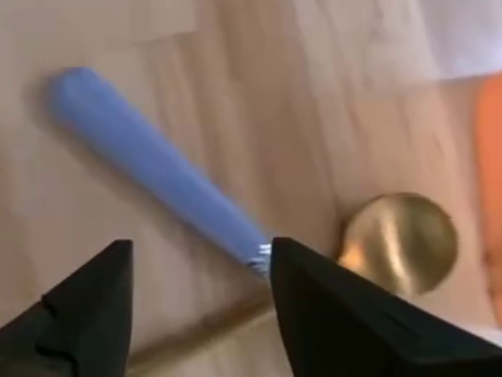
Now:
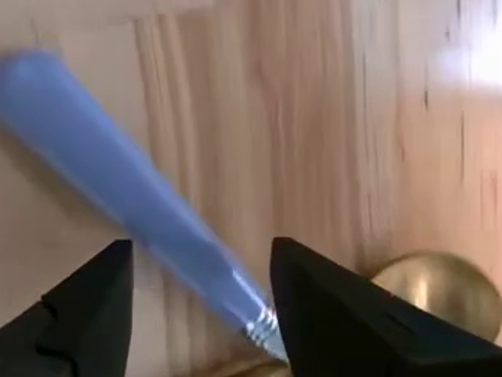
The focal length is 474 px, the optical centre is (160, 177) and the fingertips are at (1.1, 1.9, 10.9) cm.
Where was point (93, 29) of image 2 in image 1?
[115, 51]
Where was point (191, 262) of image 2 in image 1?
[206, 214]
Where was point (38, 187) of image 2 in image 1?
[88, 168]
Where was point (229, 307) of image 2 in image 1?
[239, 244]
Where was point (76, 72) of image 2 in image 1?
[107, 79]
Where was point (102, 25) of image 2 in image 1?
[122, 48]
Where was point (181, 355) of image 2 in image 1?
[206, 292]
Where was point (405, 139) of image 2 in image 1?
[356, 109]
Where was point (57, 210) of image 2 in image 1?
[102, 185]
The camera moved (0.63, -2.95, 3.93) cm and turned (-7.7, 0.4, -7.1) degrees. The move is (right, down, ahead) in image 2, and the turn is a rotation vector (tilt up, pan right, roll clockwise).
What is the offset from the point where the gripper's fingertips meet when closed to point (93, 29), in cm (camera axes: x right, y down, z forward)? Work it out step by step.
In image 1: (115, 51)
Lens distortion: small
Without the rotation = (115, 51) rotated by (7.7, -0.4, 7.1) degrees = (130, -25)
Shift in y = -25 - 29 = -54 px
Pixels from centre = -25 - 177 = -202 px
Depth = (focal length * move down - pixels from centre * move ahead) / shift = (474 * (-2.95) - (-202) * 3.93) / (-54) = (-1398.3 - (-793.86)) / (-54) = -604.44 / (-54) = 11.2 cm
Right of the camera = (x - centre x) * depth / focal length = (93 - 160) * 11.2 / 474 = -1.6 cm
Down from the camera = (y - centre y) * depth / focal length = (29 - 177) * 11.2 / 474 = -3.5 cm
Offset = (right, down, depth) - fingertips = (-1.6, -3.5, 11.2) - (1.1, 1.9, 10.9) = (-2.7, -5.4, 0.3) cm
Between the fingers? no
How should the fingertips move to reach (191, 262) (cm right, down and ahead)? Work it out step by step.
In image 1: (206, 214)
Lens distortion: small
Without the rotation = (206, 214) rotated by (7.7, -0.4, 7.1) degrees = (202, 156)
Shift in y = 156 - 262 = -106 px
Pixels from centre = 156 - 177 = -21 px
Depth = (focal length * move down - pixels from centre * move ahead) / shift = (474 * (-2.95) - (-21) * 3.93) / (-106) = (-1398.3 - (-82.53)) / (-106) = -1315.77 / (-106) = 12.4 cm
Right of the camera = (x - centre x) * depth / focal length = (191 - 160) * 12.4 / 474 = 0.8 cm
Down from the camera = (y - centre y) * depth / focal length = (262 - 177) * 12.4 / 474 = 2.2 cm
Offset = (right, down, depth) - fingertips = (0.8, 2.2, 12.4) - (1.1, 1.9, 10.9) = (-0.3, 0.3, 1.5) cm
Between the fingers? maybe
